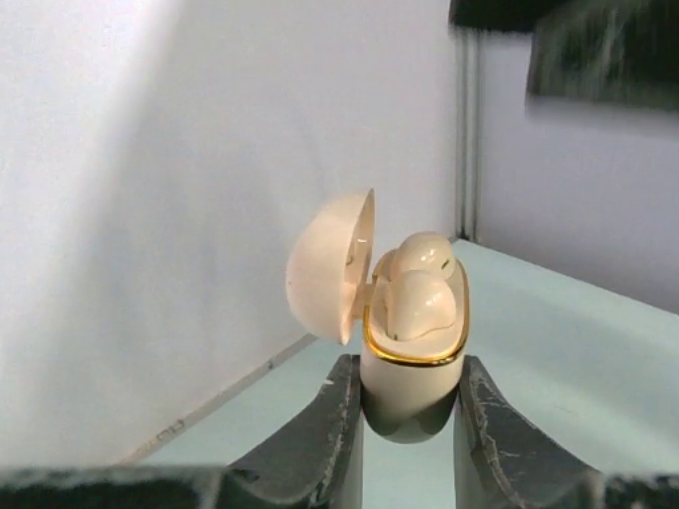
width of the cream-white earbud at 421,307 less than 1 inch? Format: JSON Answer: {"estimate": true}
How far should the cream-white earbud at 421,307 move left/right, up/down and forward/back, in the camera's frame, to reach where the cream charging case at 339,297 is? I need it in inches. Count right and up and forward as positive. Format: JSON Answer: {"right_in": -0.6, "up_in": 0.1, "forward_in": -0.3}
